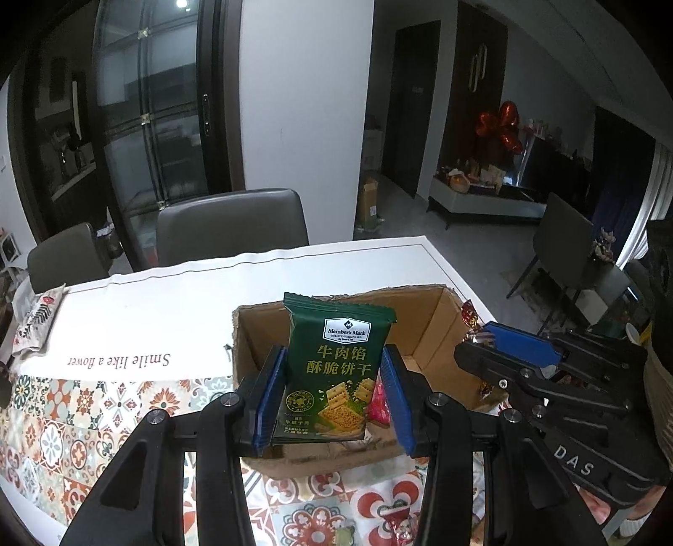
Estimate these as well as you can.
the dark green packet @ (337, 370) vs the white tablecloth @ (126, 319) farther = white tablecloth
the spot at pixel (307, 213) vs the spot at pixel (412, 156) farther = spot at pixel (412, 156)
the spot at pixel (272, 157) vs the spot at pixel (401, 119) farther = spot at pixel (401, 119)
